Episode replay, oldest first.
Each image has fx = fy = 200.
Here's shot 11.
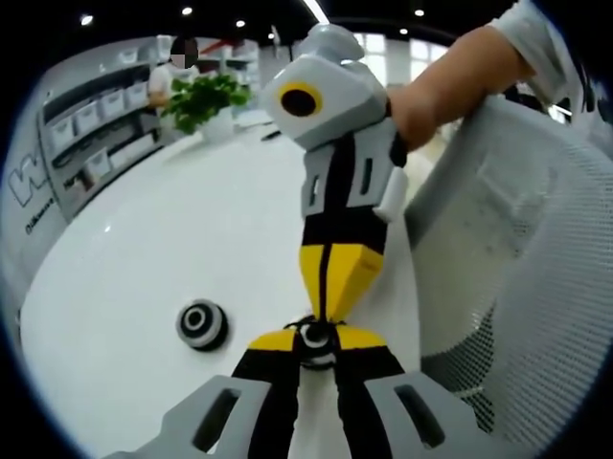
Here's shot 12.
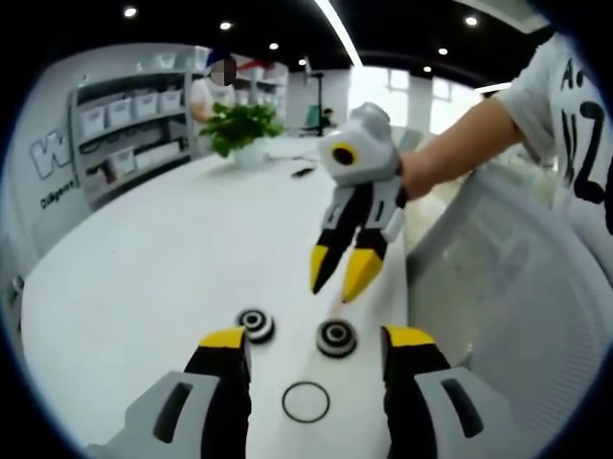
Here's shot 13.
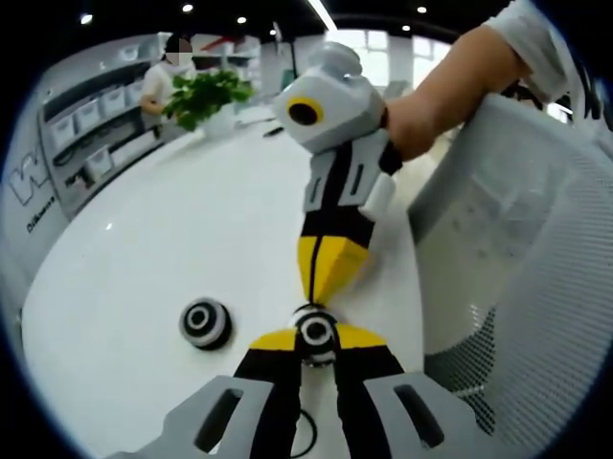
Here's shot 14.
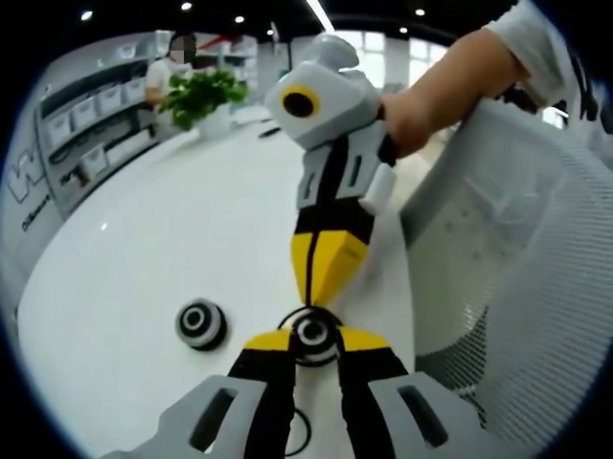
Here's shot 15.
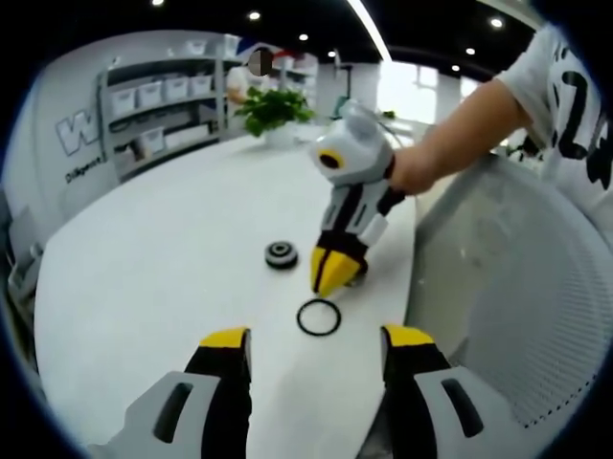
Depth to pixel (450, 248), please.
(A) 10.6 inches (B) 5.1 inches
(A) 10.6 inches
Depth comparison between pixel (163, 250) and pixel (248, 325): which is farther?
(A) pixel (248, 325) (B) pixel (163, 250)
(B) pixel (163, 250)
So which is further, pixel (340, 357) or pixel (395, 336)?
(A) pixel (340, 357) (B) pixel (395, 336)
(A) pixel (340, 357)
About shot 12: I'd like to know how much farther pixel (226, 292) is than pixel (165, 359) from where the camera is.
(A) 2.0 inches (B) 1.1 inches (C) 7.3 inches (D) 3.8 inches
(D) 3.8 inches
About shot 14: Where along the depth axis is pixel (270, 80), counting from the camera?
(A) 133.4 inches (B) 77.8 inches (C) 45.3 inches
(A) 133.4 inches
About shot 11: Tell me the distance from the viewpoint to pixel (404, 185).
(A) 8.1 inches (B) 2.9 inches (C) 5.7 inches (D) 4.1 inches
(D) 4.1 inches
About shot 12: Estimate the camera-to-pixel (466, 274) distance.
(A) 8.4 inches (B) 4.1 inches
(A) 8.4 inches
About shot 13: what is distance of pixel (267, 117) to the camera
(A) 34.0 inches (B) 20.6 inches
(A) 34.0 inches
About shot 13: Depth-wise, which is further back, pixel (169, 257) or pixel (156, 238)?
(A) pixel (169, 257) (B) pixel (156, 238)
(B) pixel (156, 238)
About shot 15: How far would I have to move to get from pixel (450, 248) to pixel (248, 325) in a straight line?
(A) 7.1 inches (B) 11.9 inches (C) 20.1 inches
(B) 11.9 inches
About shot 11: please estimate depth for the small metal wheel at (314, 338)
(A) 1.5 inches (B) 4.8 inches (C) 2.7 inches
(B) 4.8 inches
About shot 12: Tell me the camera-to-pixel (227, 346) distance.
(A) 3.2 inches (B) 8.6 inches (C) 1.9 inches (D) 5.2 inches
(A) 3.2 inches
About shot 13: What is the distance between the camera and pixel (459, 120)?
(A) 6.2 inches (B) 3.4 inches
(A) 6.2 inches
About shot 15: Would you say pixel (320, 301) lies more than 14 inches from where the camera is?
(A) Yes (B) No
(B) No
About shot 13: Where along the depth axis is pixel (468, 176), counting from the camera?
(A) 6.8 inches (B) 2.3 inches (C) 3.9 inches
(A) 6.8 inches
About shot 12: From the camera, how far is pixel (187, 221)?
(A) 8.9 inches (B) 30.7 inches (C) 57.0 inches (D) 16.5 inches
(D) 16.5 inches
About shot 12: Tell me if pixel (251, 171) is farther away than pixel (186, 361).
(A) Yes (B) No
(A) Yes
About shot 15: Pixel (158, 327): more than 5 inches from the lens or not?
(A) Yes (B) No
(A) Yes
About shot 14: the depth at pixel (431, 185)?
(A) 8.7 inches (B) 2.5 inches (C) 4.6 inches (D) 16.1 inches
(A) 8.7 inches
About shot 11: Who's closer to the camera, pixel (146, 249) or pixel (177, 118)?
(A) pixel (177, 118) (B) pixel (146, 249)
(B) pixel (146, 249)
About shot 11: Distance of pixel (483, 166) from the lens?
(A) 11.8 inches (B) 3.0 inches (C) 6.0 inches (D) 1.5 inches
(C) 6.0 inches
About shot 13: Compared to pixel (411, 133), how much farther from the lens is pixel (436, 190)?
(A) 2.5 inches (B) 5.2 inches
(A) 2.5 inches
